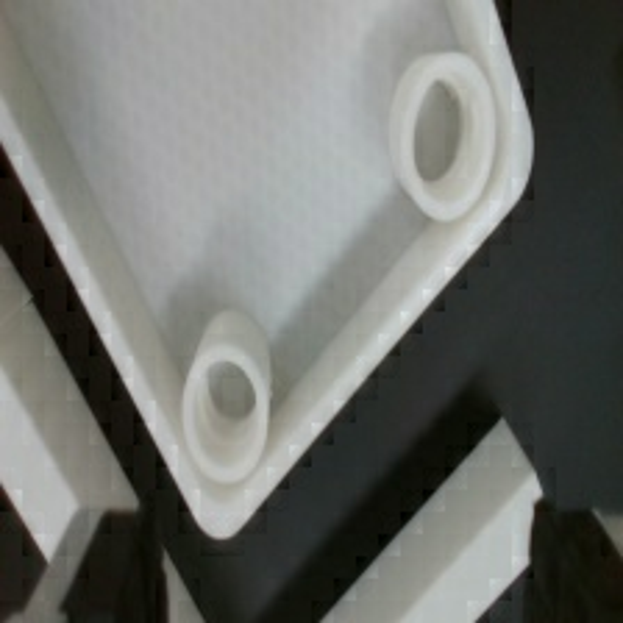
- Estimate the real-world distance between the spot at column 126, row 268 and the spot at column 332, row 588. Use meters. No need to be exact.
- 0.13m
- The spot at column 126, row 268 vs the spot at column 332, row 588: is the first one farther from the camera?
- no
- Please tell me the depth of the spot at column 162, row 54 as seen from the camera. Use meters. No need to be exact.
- 0.18m
